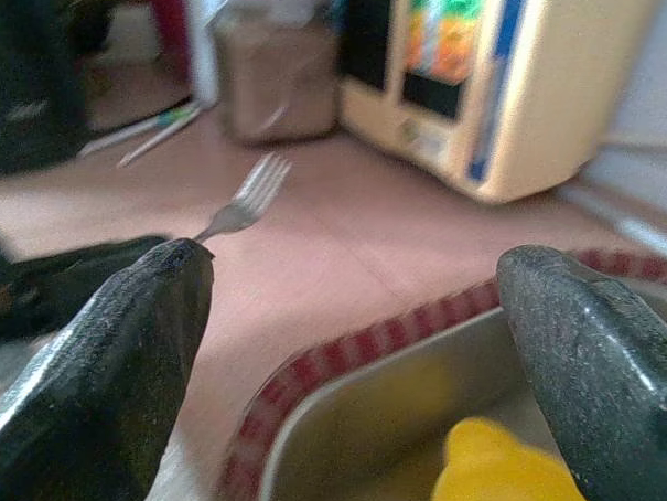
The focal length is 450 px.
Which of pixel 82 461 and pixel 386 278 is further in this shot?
pixel 386 278

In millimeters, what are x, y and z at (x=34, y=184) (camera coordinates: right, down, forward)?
(-261, -57, 377)

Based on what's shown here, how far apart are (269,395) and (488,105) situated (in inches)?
9.25

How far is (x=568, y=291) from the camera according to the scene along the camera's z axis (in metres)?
0.074

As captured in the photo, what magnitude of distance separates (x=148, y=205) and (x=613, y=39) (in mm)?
362

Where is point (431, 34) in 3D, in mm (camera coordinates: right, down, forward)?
(73, -160, 321)

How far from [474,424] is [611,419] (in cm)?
27.4

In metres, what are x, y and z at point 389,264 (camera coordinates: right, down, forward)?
(0.038, 0.009, 0.297)

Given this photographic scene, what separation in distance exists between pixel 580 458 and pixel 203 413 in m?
0.166

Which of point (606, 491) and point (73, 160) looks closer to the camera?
point (606, 491)

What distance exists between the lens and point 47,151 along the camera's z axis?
385mm

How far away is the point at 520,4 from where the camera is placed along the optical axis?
0.260 m

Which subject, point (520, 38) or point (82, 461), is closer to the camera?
point (82, 461)

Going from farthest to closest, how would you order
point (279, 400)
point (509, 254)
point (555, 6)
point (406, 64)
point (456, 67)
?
point (406, 64)
point (456, 67)
point (555, 6)
point (279, 400)
point (509, 254)

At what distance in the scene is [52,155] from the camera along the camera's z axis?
1.273 ft

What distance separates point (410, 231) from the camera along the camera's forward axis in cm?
33.1

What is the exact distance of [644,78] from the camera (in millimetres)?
357

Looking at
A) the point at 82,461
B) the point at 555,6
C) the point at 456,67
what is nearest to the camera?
the point at 82,461

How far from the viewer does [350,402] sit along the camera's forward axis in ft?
0.781

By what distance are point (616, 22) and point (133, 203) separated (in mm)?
375

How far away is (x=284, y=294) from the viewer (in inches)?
10.58

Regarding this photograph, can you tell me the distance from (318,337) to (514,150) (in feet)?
0.617

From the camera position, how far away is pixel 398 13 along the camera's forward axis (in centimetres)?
34.4
